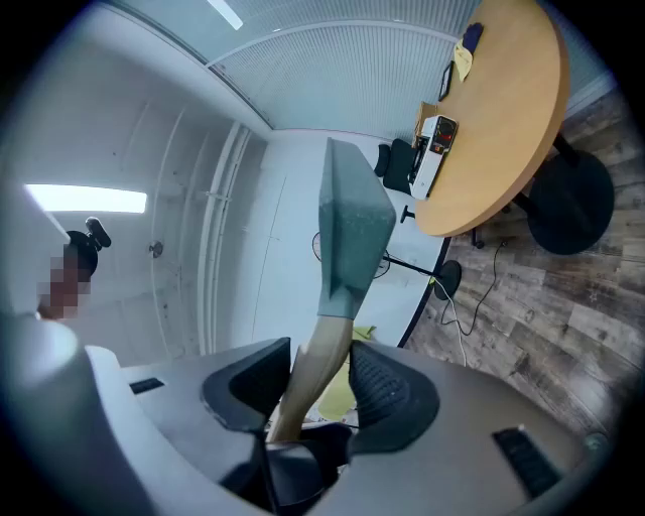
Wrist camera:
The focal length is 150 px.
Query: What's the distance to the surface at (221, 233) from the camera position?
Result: roughly 5.5 feet
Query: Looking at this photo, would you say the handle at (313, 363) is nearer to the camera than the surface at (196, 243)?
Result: yes
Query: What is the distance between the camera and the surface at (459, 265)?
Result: roughly 3.6 feet
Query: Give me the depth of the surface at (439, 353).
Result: roughly 3.4 feet
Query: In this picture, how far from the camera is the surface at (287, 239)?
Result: roughly 5.7 feet
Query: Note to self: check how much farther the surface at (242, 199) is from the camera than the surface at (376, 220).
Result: roughly 5.5 feet
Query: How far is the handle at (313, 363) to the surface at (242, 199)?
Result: roughly 7.1 feet
